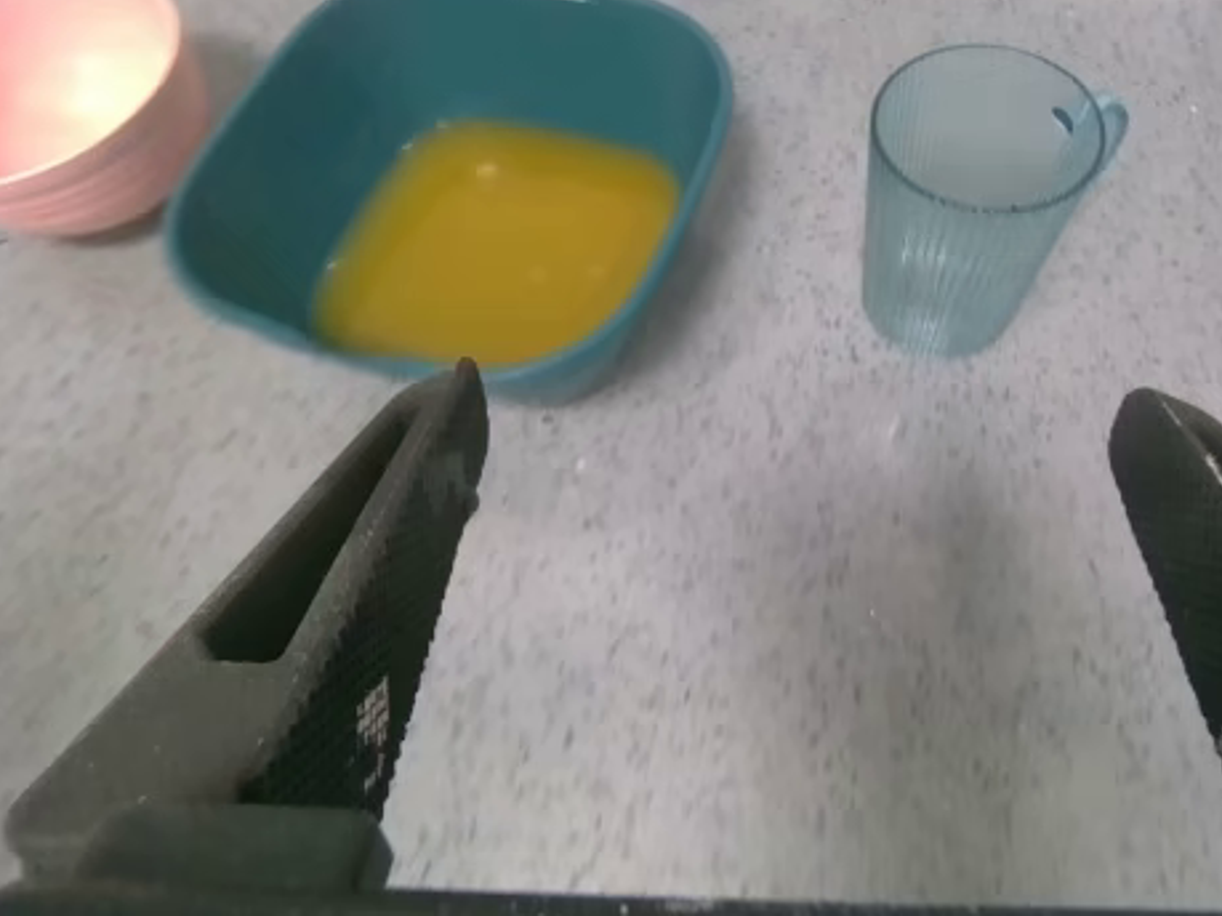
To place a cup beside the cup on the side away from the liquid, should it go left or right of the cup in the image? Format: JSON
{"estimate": "right"}
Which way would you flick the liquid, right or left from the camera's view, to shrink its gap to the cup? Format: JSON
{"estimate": "right"}
